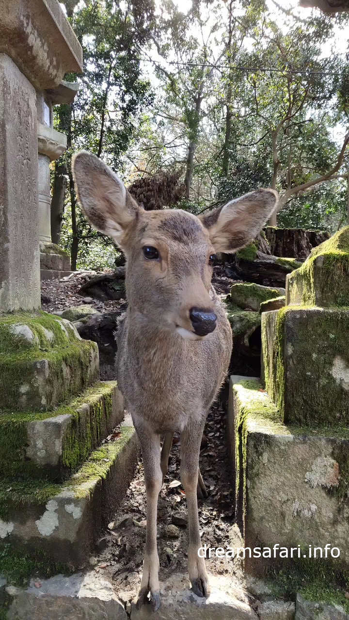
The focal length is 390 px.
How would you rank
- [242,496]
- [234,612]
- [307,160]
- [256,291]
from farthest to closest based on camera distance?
1. [307,160]
2. [256,291]
3. [242,496]
4. [234,612]

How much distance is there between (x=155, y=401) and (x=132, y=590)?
996 mm

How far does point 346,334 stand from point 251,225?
0.83 metres

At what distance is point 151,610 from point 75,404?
1232mm

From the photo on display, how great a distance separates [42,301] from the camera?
701 centimetres

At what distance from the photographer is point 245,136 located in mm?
18688

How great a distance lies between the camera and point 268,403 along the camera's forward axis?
2623mm

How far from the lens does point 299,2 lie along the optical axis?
12.2 feet

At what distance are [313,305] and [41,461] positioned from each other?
179 centimetres

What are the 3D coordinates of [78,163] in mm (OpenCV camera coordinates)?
(-514, -785, 2117)

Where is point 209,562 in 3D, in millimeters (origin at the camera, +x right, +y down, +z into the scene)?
(202, 1476, 2301)

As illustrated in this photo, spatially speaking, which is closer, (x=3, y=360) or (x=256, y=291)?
(x=3, y=360)

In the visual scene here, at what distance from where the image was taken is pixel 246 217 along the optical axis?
235 cm

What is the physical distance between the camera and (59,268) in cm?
916

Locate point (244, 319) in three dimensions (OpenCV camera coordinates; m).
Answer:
(0.75, 0.11, 4.27)

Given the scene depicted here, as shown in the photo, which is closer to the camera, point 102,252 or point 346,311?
point 346,311

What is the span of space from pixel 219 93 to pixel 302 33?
3936mm

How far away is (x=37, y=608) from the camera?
205cm

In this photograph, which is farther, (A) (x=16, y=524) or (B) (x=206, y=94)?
(B) (x=206, y=94)

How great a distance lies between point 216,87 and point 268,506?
19.4m

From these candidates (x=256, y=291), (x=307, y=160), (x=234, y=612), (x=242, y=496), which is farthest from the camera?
(x=307, y=160)

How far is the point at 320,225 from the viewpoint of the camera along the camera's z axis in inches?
773

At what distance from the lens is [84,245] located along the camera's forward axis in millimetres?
17609
